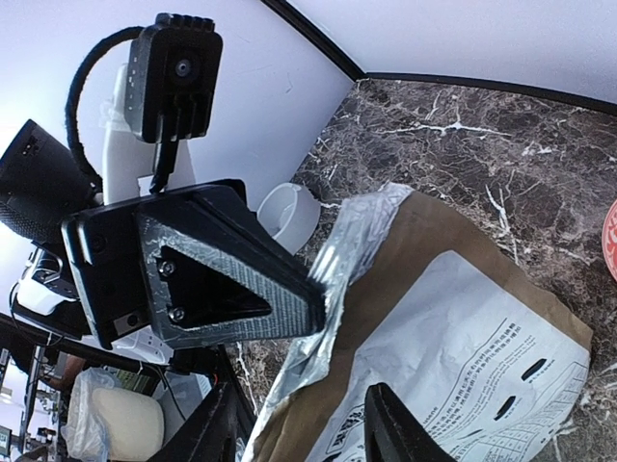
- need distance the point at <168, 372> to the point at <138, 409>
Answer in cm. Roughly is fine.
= 15
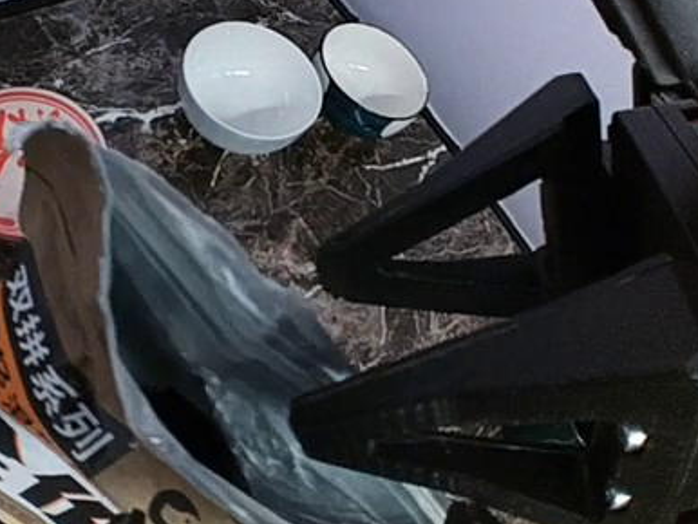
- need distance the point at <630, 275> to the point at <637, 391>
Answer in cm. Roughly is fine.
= 2
